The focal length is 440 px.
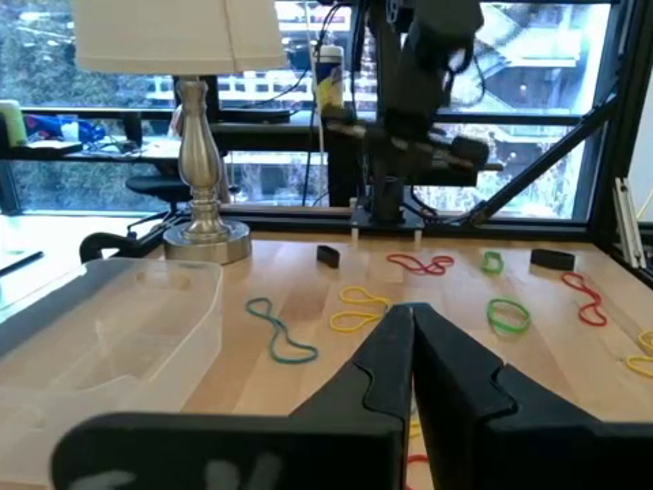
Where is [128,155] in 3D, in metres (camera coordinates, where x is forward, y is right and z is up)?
(2.217, -0.961, 0.433)

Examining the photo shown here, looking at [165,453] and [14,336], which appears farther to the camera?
[14,336]

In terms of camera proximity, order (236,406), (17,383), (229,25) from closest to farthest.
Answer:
(236,406) → (17,383) → (229,25)

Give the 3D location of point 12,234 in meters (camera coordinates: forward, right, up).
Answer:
(3.607, -2.451, 0.078)

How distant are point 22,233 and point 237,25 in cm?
388.4

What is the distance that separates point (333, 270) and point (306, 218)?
20.3 centimetres

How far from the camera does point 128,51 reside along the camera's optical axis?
50.3 centimetres

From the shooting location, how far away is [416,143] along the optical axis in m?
0.47

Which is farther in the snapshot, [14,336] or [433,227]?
[433,227]

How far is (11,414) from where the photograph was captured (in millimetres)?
266

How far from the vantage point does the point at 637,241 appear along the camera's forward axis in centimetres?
63.2

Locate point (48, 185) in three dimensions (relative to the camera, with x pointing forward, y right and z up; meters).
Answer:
(3.620, -2.189, 0.465)

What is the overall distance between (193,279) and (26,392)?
188 mm

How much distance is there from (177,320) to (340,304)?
0.18m

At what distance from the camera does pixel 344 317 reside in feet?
1.61

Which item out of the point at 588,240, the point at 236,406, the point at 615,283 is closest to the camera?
the point at 236,406

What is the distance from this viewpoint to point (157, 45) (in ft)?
1.66

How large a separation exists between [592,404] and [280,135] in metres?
0.99

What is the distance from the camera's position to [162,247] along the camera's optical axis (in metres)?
0.70

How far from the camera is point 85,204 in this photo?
3.64 meters

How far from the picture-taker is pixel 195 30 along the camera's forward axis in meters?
0.51

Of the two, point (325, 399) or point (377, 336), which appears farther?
point (377, 336)

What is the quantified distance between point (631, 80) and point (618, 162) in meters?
0.12
